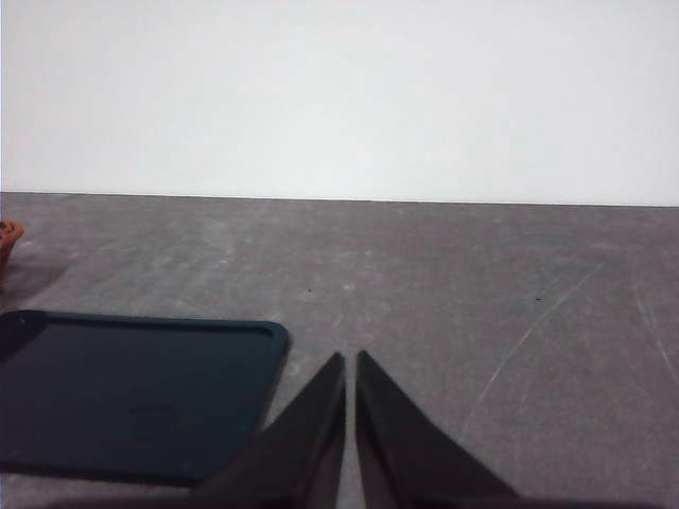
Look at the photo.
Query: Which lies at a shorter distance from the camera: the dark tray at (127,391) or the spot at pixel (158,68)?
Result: The dark tray at (127,391)
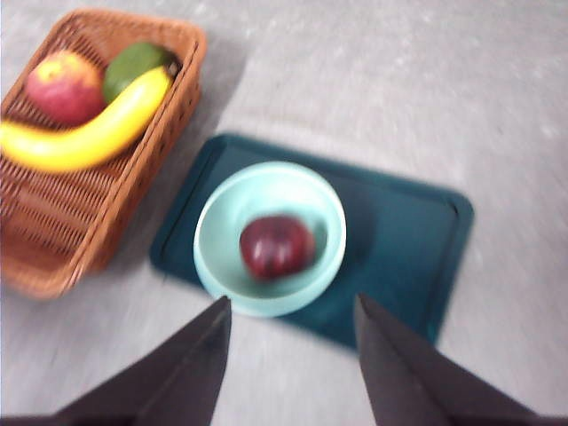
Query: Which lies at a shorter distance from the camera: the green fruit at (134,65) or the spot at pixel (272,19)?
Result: The green fruit at (134,65)
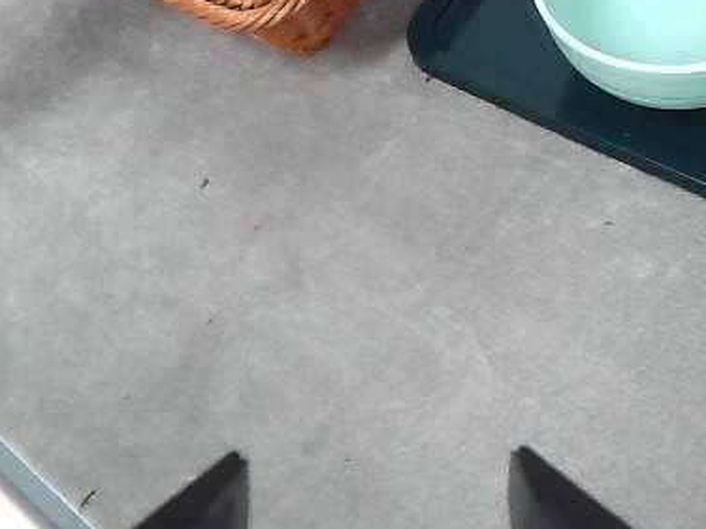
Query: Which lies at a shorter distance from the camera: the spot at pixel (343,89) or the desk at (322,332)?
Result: The desk at (322,332)
